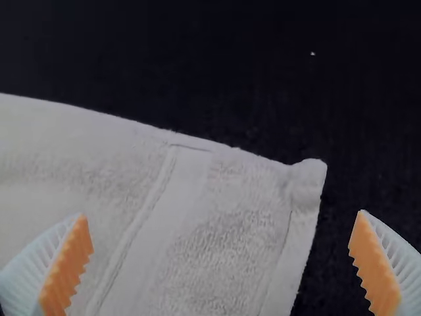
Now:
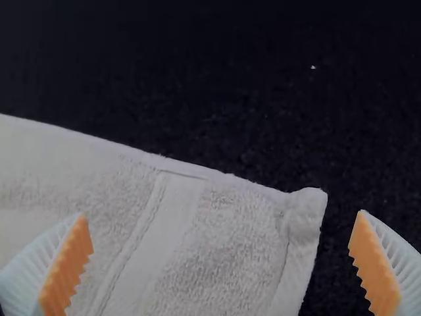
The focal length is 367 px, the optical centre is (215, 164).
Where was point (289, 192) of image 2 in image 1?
[292, 164]
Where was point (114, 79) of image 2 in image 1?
[124, 61]
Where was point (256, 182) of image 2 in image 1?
[260, 155]
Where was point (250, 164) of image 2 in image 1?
[256, 139]
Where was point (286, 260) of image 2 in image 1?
[289, 226]
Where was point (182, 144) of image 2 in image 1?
[191, 121]
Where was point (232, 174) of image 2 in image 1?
[238, 147]
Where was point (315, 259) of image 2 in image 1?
[316, 227]
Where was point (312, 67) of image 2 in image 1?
[312, 53]
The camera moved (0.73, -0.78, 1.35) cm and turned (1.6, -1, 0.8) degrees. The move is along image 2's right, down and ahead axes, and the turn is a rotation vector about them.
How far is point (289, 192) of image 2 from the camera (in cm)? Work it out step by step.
In image 1: (292, 164)
Lens distortion: small
Without the rotation = (292, 164) rotated by (-1.6, 1, -0.8) degrees = (299, 173)
Disparity in y = 173 - 192 = -19 px
Pixels from centre = 173 - 164 = 9 px
Depth = (focal length * move down - pixels from centre * move ahead) / disparity = (367 * (-0.78) - 9 * 1.35) / (-19) = (-286.26 - 12.15) / (-19) = -298.41 / (-19) = 15.7 cm
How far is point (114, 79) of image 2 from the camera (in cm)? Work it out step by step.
In image 1: (124, 61)
Lens distortion: too large to triangulate
Depth by eye: about 22.9 cm
